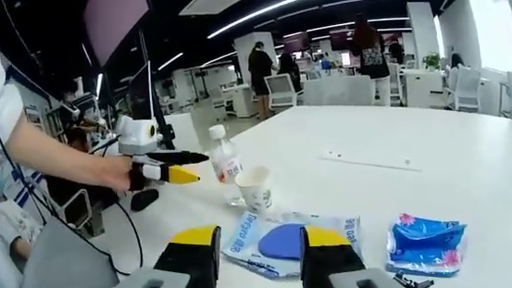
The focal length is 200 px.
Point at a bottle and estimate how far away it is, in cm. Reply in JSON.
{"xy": [223, 155], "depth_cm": 38.1}
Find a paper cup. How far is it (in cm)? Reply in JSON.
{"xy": [252, 181], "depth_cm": 37.3}
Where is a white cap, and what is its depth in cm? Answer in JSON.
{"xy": [217, 131], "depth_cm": 37.9}
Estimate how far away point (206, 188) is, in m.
0.517
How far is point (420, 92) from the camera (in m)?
1.819
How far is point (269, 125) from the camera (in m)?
0.951
